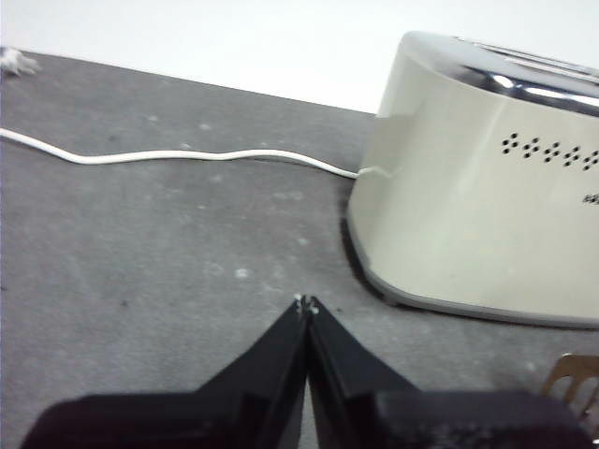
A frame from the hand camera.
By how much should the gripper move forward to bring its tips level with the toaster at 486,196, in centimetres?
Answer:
Roughly 13.3 cm
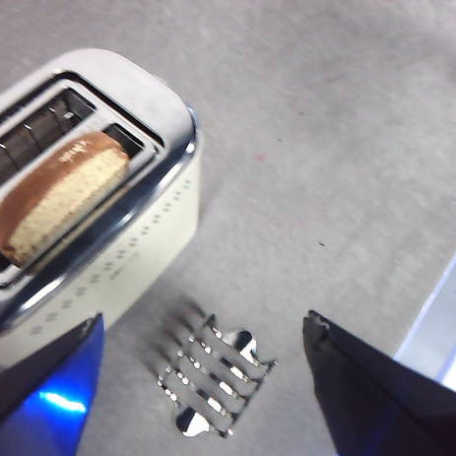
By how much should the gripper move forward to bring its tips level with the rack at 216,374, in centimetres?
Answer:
Roughly 26.0 cm
